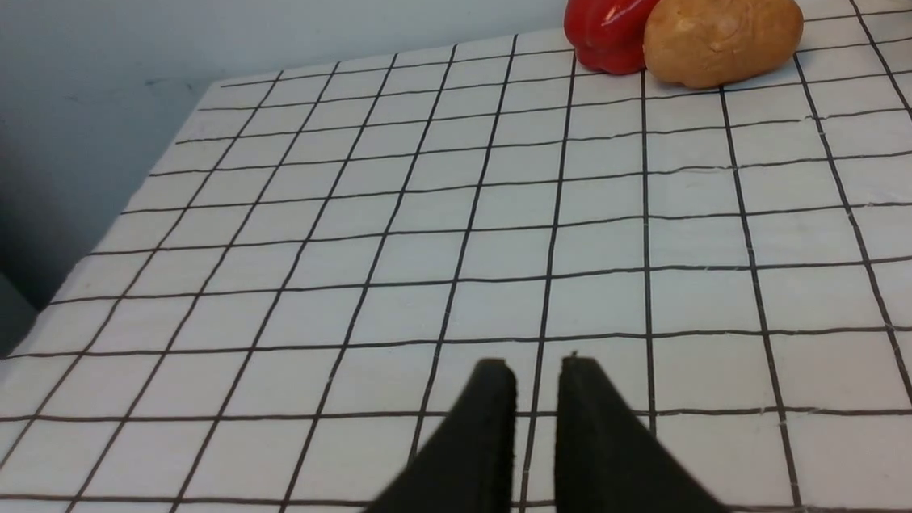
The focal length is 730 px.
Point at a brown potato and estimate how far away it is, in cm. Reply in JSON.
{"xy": [727, 21], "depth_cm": 40.8}
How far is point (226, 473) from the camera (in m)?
0.299
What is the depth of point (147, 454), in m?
0.313
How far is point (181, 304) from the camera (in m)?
0.384
